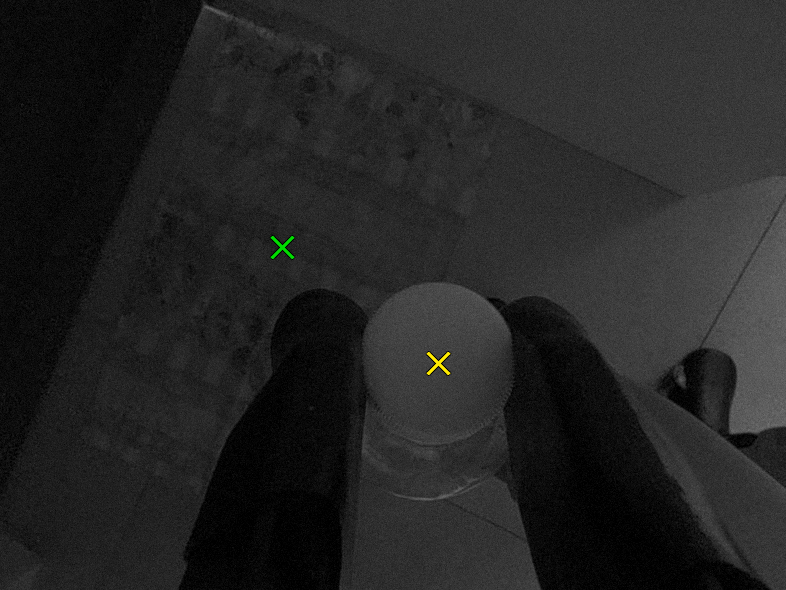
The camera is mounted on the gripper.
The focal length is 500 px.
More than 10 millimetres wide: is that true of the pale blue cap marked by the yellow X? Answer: Yep
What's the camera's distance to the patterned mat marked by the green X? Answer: Estimated at 703 millimetres.
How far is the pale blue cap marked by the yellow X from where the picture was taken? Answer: Close to 87 millimetres.
